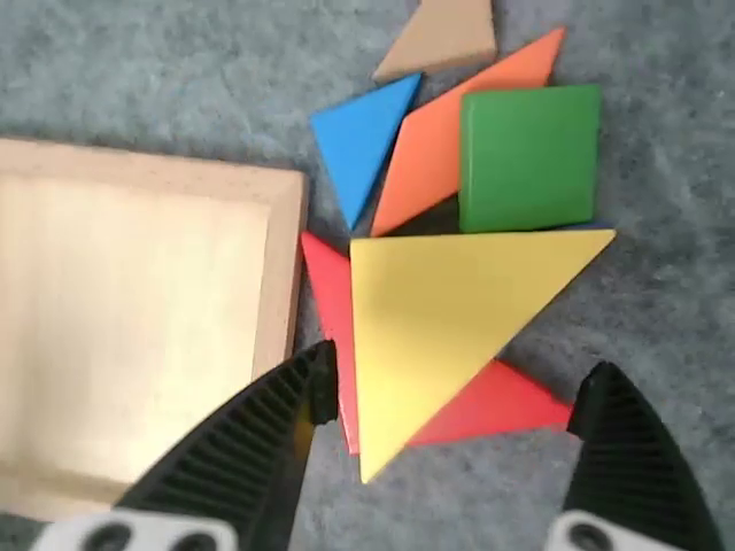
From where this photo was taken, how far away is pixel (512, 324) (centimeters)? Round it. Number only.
13
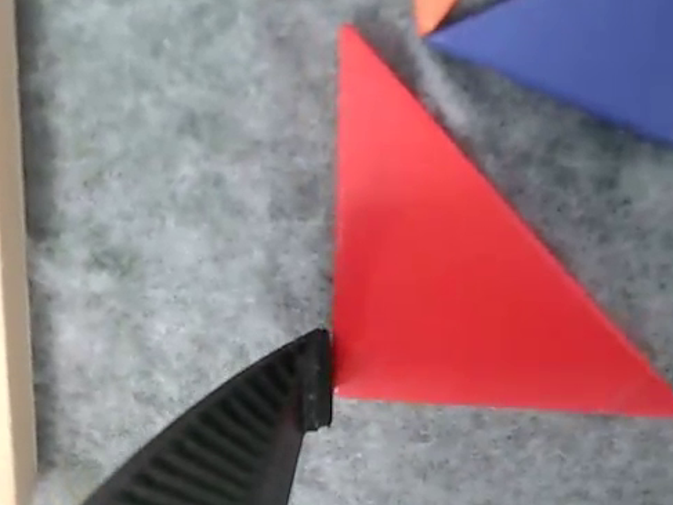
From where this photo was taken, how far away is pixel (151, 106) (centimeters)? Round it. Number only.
12
